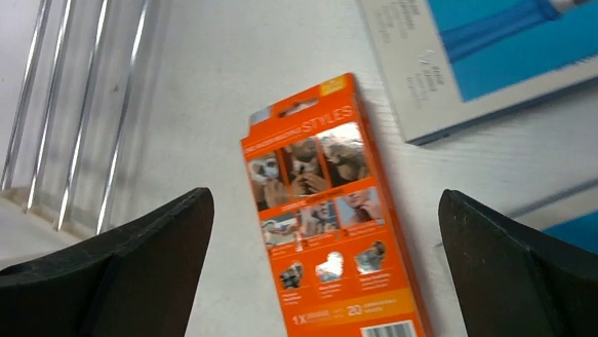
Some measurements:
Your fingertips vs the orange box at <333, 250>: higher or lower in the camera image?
Higher.

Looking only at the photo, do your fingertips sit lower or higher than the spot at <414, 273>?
Higher.

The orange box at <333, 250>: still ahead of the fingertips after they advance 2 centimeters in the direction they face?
Yep.

